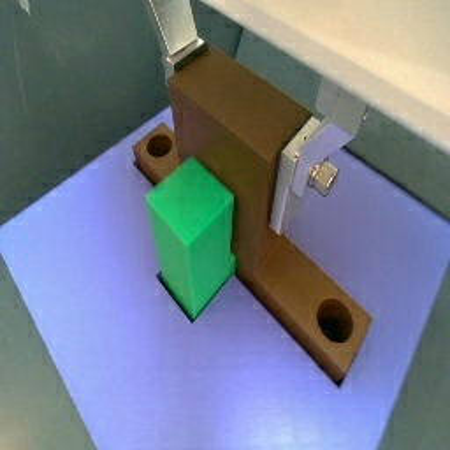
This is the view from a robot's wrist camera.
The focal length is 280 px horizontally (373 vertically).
1. The green block — how wide is it in reality?
3.9cm.
2. Need depth of the green block from the camera.
12.6cm.
